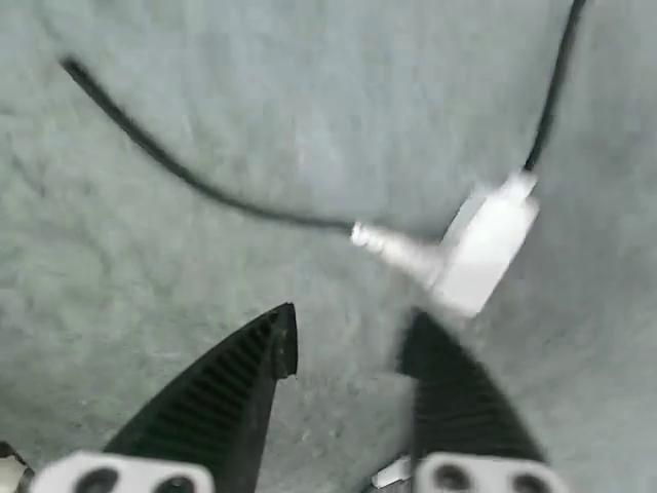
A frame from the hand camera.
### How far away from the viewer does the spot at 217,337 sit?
Depth: 21.3 cm.

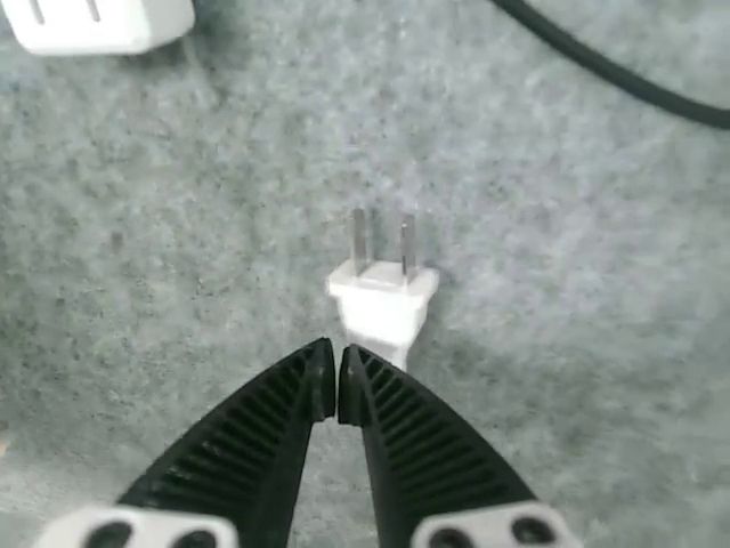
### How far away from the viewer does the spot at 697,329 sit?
Depth: 12.2 cm.

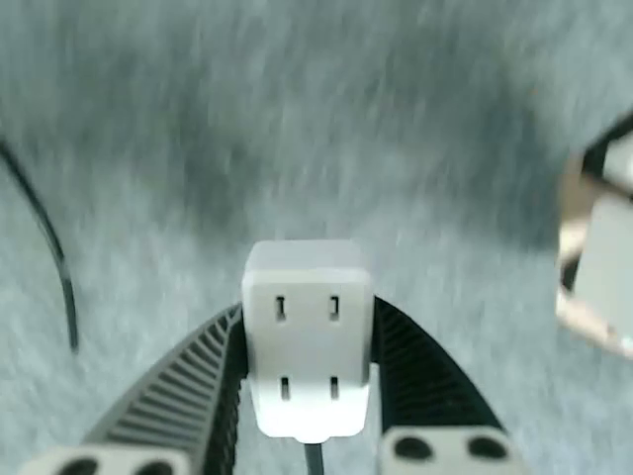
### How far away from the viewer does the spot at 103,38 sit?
Depth: 16.4 cm.

